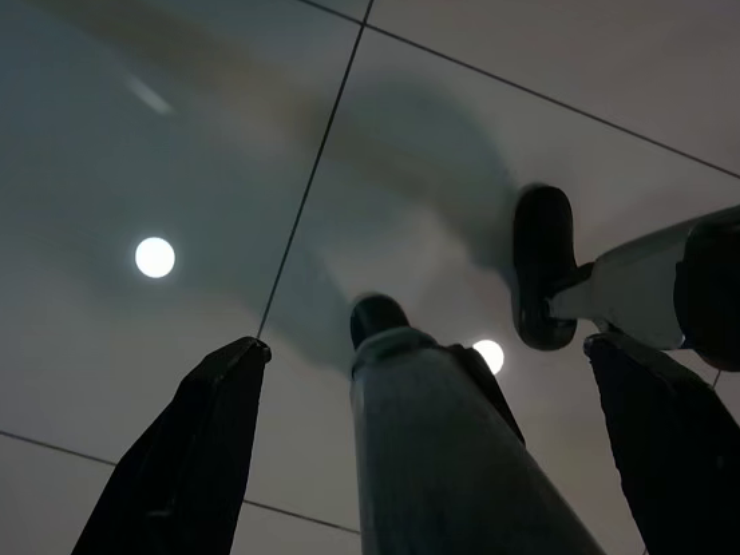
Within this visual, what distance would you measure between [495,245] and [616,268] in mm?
200

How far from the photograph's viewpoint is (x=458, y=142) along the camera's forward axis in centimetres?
60.1

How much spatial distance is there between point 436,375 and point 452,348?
5.4 cm

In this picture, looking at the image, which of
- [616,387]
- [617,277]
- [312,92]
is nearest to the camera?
[616,387]

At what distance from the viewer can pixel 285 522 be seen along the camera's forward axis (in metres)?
0.627

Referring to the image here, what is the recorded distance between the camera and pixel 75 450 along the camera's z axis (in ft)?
1.959

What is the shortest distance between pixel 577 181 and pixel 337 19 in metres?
0.320

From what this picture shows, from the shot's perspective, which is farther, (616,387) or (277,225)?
(277,225)

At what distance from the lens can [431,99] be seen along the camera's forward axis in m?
0.590

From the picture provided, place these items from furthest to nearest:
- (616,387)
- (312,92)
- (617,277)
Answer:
(312,92), (617,277), (616,387)

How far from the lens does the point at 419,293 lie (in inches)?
24.24

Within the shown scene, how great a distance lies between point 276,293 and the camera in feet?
1.967

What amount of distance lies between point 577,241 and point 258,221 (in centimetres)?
36.3

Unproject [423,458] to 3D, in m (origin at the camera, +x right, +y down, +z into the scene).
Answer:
(0.016, 0.053, 0.158)

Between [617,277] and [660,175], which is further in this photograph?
[660,175]

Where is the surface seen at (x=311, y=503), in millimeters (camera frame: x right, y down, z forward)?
(-68, 264, 628)

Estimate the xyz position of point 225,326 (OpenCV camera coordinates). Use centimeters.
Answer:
(-15.9, 5.5, 59.8)

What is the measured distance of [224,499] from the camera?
0.083 m

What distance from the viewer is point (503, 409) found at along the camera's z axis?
0.214 meters

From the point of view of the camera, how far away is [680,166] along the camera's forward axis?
0.651 m

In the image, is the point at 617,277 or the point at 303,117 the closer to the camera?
the point at 617,277

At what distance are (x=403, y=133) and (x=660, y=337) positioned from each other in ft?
1.126

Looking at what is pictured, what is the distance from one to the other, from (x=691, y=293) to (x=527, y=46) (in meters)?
0.395
